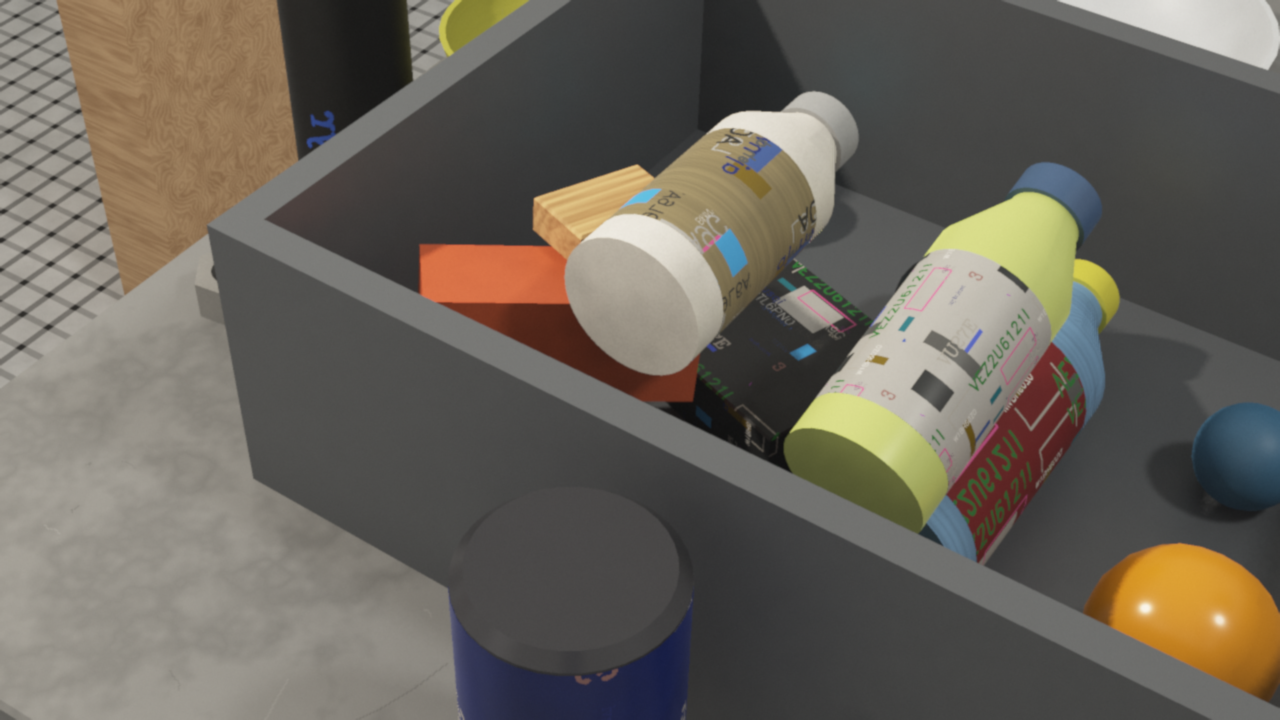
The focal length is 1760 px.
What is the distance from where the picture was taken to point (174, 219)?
2.021 meters

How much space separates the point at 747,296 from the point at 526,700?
0.597ft

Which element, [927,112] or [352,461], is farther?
[927,112]

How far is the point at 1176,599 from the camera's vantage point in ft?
1.768

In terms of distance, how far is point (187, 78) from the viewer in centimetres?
195.0

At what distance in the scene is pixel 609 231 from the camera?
568 mm

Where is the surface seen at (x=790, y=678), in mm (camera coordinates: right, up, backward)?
(46, -97, -533)

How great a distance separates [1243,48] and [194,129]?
1.402 metres

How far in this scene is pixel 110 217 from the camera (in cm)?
206.2

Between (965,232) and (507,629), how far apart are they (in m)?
0.209

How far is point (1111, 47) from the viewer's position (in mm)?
680

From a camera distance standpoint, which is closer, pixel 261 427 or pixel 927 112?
pixel 261 427

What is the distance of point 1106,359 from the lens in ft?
2.346

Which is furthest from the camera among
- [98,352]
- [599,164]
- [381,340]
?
[599,164]

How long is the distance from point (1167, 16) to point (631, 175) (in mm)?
366

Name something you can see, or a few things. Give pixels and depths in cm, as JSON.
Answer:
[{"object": "bottle", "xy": [948, 352], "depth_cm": 53.6}]

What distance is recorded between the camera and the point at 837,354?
671 millimetres

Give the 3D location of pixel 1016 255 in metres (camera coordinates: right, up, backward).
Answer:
(0.119, 0.033, -0.555)
